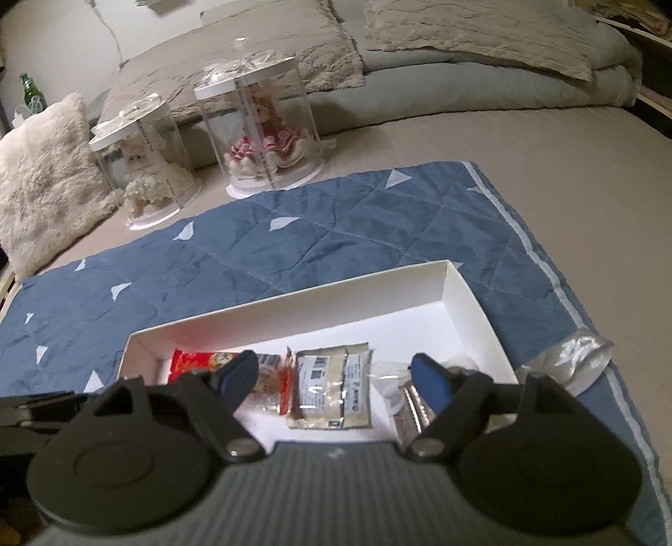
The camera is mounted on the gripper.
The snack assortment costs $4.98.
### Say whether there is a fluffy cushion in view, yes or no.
Yes, there is.

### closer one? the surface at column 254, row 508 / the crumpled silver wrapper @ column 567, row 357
the surface at column 254, row 508

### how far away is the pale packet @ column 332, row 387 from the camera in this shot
about 243 millimetres

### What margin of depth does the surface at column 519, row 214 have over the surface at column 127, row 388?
about 297 millimetres

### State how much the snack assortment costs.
The snack assortment costs $4.98.

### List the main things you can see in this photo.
There is a white box holding packets, a blue quilted mat, a crumpled silver wrapper, two clear cases with figures inside, pillows and a black gripper.

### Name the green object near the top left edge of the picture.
A green bottle

